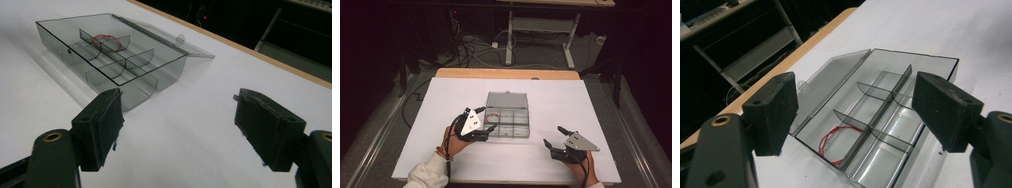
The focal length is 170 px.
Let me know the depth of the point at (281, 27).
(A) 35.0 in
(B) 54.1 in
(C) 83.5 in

B

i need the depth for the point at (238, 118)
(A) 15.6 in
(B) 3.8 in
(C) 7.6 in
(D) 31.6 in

B

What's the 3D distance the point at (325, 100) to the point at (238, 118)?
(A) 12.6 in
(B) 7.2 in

A

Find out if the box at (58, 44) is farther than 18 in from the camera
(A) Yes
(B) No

B

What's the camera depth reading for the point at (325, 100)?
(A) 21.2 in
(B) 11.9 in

B

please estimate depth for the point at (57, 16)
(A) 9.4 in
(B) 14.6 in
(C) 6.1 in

B

